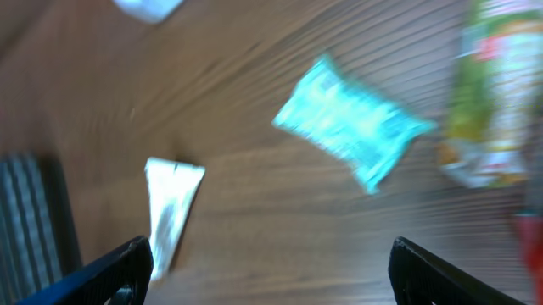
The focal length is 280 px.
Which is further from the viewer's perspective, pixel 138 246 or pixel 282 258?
pixel 282 258

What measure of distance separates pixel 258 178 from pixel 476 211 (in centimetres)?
21.9

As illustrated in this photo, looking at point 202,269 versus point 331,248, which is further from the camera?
point 202,269

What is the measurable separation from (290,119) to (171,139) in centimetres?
20.9

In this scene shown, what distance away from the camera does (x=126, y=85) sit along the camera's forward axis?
1.475 feet

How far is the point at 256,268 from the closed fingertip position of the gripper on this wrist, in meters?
0.291

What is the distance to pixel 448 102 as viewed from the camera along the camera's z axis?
232 millimetres

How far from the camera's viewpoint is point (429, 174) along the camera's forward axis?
0.806 feet

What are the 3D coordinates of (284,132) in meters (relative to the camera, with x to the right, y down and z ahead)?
(0.018, -0.021, 0.314)

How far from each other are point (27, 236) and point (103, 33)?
1.364 feet

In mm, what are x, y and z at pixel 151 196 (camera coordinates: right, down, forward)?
(-158, 62, 370)

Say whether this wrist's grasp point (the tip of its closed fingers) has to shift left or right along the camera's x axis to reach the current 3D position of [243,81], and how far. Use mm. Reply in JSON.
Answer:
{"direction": "left", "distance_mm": 31}

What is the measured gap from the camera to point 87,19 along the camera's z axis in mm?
483

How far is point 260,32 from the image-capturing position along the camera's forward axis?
1.029 feet

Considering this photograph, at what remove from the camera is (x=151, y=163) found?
36.7 centimetres

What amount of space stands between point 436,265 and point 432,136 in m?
0.202

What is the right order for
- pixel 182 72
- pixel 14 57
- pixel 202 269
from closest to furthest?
pixel 182 72 → pixel 202 269 → pixel 14 57

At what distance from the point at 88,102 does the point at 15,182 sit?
0.213m

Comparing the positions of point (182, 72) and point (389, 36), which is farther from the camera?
point (182, 72)

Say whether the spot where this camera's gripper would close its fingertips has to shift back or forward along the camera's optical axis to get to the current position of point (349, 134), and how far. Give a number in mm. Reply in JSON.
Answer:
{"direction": "forward", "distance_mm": 156}

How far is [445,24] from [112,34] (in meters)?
0.473

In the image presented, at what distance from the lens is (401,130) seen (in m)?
0.227

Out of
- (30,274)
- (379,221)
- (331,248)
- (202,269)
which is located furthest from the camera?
(30,274)

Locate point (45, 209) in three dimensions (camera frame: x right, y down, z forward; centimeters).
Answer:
(-46.0, 12.0, 56.0)

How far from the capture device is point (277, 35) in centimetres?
30.3

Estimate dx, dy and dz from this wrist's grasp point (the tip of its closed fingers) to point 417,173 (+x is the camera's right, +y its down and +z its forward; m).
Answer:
(0.136, -0.015, 0.156)

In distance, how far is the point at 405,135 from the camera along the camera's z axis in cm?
22.7
